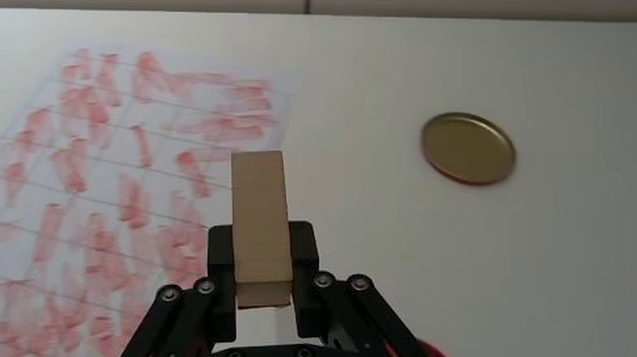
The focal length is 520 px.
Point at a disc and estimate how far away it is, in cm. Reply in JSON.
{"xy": [466, 147], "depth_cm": 37.7}
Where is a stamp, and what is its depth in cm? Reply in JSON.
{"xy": [259, 217], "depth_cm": 16.7}
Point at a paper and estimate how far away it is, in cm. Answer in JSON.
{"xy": [91, 200], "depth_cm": 34.7}
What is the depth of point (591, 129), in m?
0.393
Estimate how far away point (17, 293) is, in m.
0.303
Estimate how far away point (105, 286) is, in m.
0.306
